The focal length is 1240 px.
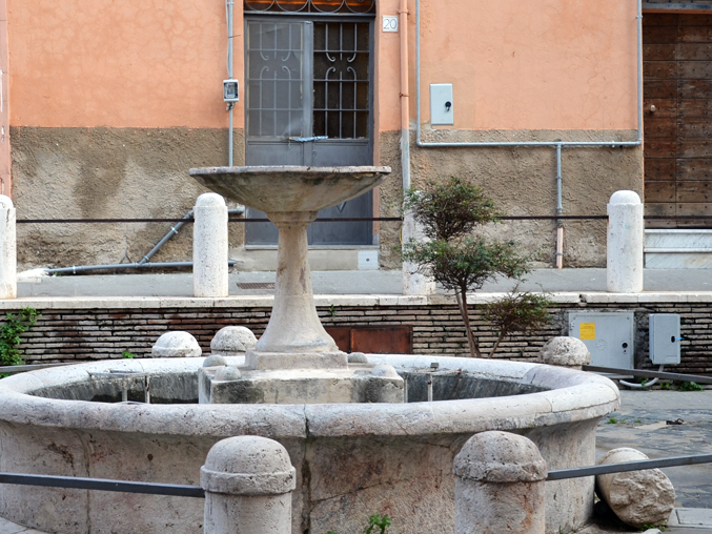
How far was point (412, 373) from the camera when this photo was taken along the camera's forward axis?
741 centimetres

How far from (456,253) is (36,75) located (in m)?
6.05

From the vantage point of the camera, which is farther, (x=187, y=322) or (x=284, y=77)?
(x=284, y=77)

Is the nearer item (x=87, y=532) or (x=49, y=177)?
(x=87, y=532)

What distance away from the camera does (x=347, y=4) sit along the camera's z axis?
1469 cm

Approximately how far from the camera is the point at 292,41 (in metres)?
14.7

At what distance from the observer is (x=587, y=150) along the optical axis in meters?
14.8

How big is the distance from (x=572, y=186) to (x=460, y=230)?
14.7 ft

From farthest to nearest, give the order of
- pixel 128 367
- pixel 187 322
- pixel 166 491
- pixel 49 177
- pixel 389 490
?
pixel 49 177, pixel 187 322, pixel 128 367, pixel 389 490, pixel 166 491

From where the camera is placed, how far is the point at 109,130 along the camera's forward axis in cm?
1392

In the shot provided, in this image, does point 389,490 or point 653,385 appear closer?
point 389,490

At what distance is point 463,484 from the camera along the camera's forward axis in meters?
4.52

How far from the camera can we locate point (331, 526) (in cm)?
535

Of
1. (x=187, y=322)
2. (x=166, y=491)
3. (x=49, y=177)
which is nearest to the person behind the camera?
(x=166, y=491)

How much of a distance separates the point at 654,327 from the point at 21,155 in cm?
709

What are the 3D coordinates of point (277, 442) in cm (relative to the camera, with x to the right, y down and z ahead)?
(-30, 67, 477)

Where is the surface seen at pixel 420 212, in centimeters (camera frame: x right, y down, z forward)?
(55, -47, 1073)

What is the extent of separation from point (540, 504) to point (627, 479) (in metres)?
1.70

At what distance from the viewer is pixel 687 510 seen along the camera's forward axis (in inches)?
260

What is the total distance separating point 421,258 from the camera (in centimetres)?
1034

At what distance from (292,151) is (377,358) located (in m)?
7.54

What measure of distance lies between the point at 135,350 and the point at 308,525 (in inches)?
223

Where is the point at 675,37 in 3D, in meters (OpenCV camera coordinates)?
(3.99, -2.88, 15.79)
